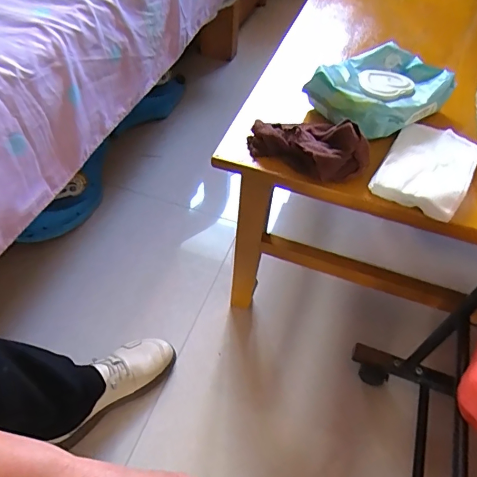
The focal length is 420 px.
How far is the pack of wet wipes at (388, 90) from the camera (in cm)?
60.4
